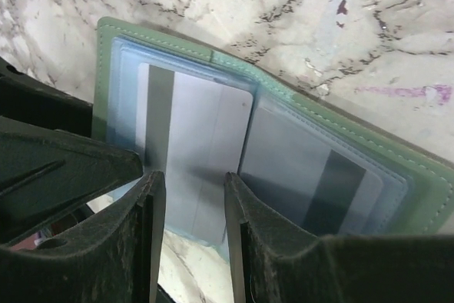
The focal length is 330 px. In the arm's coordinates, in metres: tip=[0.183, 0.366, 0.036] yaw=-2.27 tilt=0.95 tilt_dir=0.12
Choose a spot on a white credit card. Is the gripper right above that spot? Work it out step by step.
White credit card: pixel (193, 111)
Spot straight below the gripper: (210, 173)
Offset right in the image ≈ -0.005 m
Offset up in the image ≈ 0.030 m
Image right, in the arm's axes = (cos(yaw), sin(yaw)) = (cos(-2.27), sin(-2.27)) = (-0.644, -0.765)
Image up, in the arm's axes = (-sin(yaw), cos(yaw)) = (0.765, -0.644)
Move = offset right · image right + offset up · image up = -0.005 · (-0.644, -0.765) + 0.030 · (0.765, -0.644) = (0.026, -0.015) m
Target = tip + move = (0.183, 0.366) + (0.026, -0.015) = (0.209, 0.351) m
Length of the move = √(0.026² + (-0.015)²) = 0.030 m
Lined up (within 0.02 m)? 0.030 ≥ 0.02, so no
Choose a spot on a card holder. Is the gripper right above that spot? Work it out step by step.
Card holder: pixel (345, 181)
Spot straight below the gripper: (210, 173)
Offset right in the image ≈ 0.058 m
Offset up in the image ≈ 0.011 m (measured in the arm's xy plane; from this camera angle, the point appears below the landing spot)
Image right, in the arm's axes = (cos(yaw), sin(yaw)) = (cos(-2.27), sin(-2.27)) = (-0.644, -0.765)
Image up, in the arm's axes = (-sin(yaw), cos(yaw)) = (0.765, -0.644)
Move = offset right · image right + offset up · image up = 0.058 · (-0.644, -0.765) + 0.011 · (0.765, -0.644) = (-0.029, -0.051) m
Target = tip + move = (0.183, 0.366) + (-0.029, -0.051) = (0.154, 0.315) m
Length of the move = √((-0.029)² + (-0.051)²) = 0.059 m
Lined up (within 0.02 m)? 0.059 ≥ 0.02, so no
